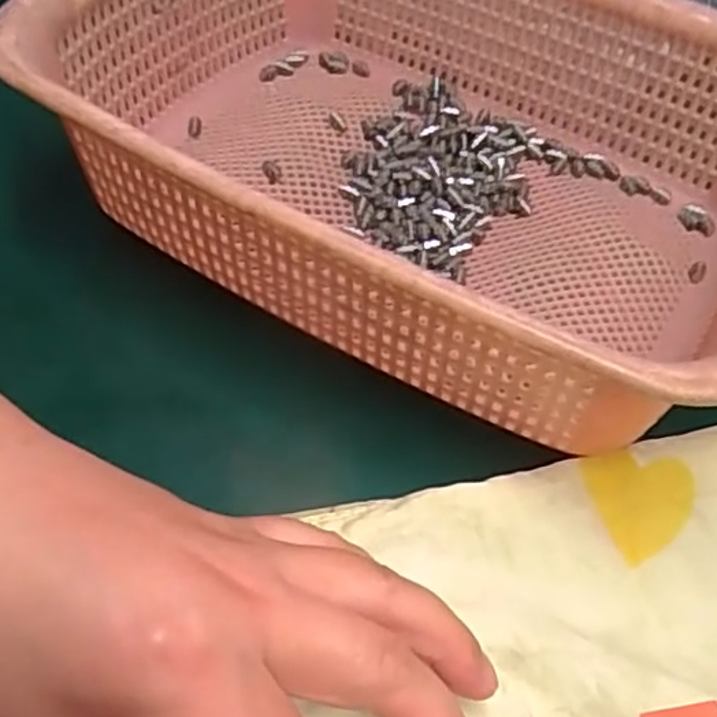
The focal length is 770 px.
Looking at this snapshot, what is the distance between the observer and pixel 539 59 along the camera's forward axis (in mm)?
382

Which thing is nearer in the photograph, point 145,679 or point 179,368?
point 145,679

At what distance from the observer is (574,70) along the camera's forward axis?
14.83 inches

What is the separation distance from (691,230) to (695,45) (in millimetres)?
75

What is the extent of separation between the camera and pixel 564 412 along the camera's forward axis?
246mm

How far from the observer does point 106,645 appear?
155 mm

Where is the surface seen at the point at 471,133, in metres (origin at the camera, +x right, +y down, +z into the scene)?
(0.053, -0.105, 0.386)

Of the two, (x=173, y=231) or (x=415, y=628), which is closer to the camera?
(x=415, y=628)

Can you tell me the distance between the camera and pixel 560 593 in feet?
0.801

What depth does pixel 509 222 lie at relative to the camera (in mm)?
356

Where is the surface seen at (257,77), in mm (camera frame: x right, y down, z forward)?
(-51, -138, 407)

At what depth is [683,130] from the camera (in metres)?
0.365

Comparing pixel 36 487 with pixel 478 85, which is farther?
pixel 478 85

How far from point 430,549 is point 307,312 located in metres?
0.094

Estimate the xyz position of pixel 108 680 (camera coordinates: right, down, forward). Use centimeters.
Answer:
(-5.2, 6.8, 15.4)

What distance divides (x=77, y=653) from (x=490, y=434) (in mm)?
160

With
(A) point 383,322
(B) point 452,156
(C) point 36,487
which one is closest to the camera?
(C) point 36,487

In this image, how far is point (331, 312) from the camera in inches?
10.63

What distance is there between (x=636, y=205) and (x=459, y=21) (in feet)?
0.403

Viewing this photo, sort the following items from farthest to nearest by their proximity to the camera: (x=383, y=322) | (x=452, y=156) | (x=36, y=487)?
1. (x=452, y=156)
2. (x=383, y=322)
3. (x=36, y=487)

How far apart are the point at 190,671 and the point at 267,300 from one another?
15.8 centimetres

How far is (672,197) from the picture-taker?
1.223 ft

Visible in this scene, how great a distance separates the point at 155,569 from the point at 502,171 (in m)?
0.267
